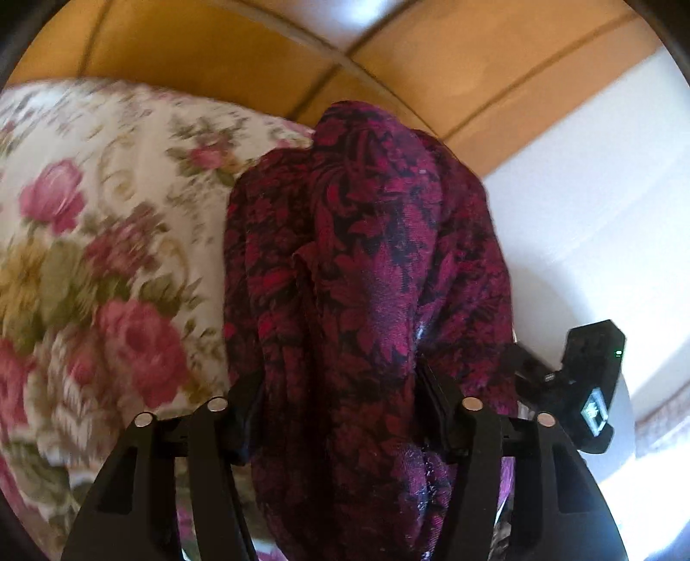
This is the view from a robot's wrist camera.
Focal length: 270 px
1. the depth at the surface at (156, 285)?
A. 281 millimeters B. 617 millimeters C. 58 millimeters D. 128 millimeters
D
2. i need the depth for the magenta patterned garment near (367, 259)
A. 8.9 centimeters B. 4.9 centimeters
A
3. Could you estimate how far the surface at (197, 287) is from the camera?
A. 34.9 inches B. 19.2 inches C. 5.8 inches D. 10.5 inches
C
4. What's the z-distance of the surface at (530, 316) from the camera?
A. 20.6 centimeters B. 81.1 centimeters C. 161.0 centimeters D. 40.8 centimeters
B
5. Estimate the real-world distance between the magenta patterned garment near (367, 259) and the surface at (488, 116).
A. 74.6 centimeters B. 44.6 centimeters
A
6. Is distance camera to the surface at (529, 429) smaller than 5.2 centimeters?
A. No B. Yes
A
